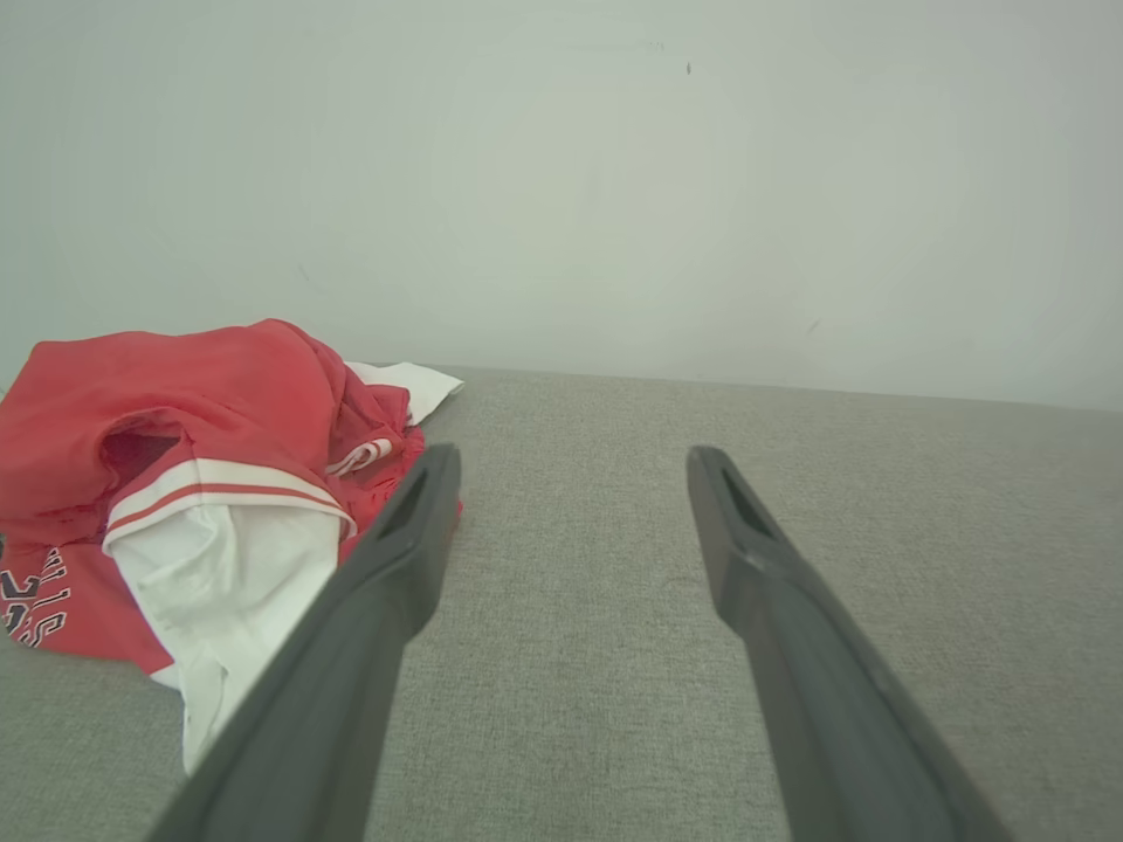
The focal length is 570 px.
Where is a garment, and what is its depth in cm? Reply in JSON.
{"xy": [201, 457], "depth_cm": 22.2}
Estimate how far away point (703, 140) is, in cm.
55.3
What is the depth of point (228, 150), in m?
0.573
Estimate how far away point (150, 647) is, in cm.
23.0
